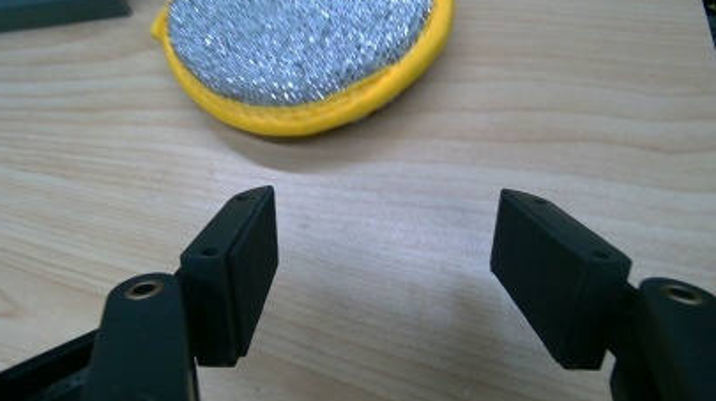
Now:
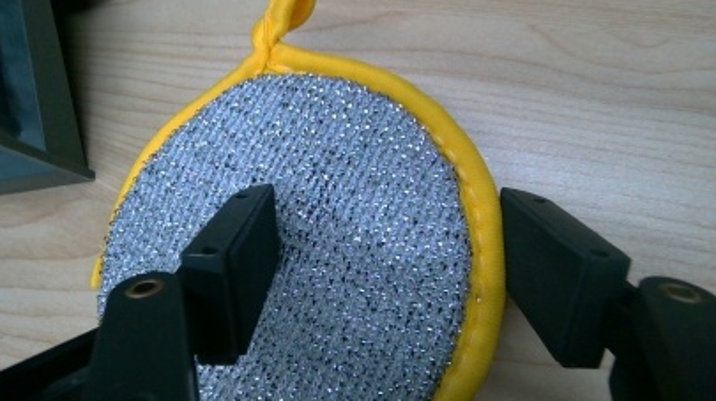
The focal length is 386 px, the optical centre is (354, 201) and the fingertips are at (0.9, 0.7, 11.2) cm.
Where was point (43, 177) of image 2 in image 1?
[92, 1]
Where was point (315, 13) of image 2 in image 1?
out of view
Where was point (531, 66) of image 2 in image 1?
out of view
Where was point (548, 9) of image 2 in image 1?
out of view
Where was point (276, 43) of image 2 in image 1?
out of view
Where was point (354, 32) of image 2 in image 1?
out of view
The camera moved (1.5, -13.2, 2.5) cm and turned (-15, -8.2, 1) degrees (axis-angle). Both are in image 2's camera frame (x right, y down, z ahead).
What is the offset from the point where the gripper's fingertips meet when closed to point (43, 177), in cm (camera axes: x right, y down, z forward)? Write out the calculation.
Same point in image 1: (92, 1)
Lens distortion: small
Corrected for the turn = (92, 1) rotated by (15, 8.2, -1) degrees = (123, -118)
Disparity in y = -118 - 177 = -295 px
Pixels from centre = -118 - 201 = -319 px
Depth = (focal length * move down - pixels from centre * move ahead) / disparity = (386 * (-13.2) - (-319) * 2.5) / (-295) = (-5095.2 - (-797.5)) / (-295) = -4297.7 / (-295) = 14.6 cm
Right of the camera = (x - centre x) * depth / focal length = (43 - 354) * 14.6 / 386 = -11.8 cm
Down from the camera = (y - centre y) * depth / focal length = (177 - 201) * 14.6 / 386 = -0.9 cm
From the fingertips = (right, down, depth) - fingertips = (-11.8, -0.9, 14.6) - (0.9, 0.7, 11.2) = (-12.7, -1.6, 3.4) cm
Between the fingers? no
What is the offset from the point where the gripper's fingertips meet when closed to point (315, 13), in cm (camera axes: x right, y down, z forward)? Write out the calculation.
Same point in image 1: out of view, so can't triangulate
Depth by eye ≈ 14.8 cm
Right of the camera = (x - centre x) * depth / focal length = (315 - 354) * 14.8 / 386 = -1.5 cm
Down from the camera = (y - centre y) * depth / focal length = (13 - 201) * 14.8 / 386 = -7.2 cm
From the fingertips = (right, down, depth) - fingertips = (-1.5, -7.2, 14.8) - (0.9, 0.7, 11.2) = (-2.4, -7.9, 3.6) cm
Between the fingers? no
